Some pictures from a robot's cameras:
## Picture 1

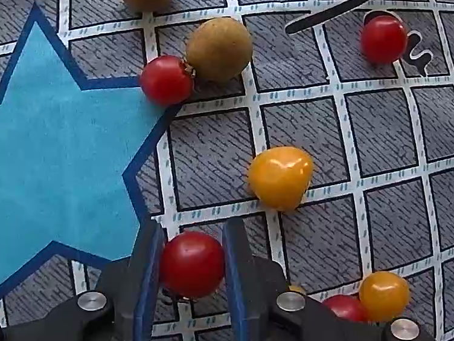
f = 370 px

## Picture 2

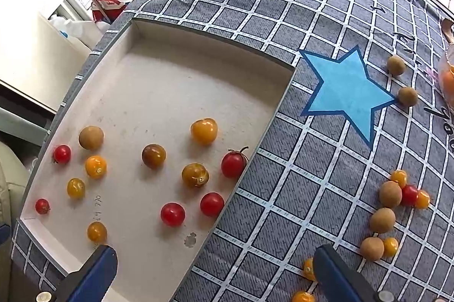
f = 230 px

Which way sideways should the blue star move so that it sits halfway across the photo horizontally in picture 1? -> Right
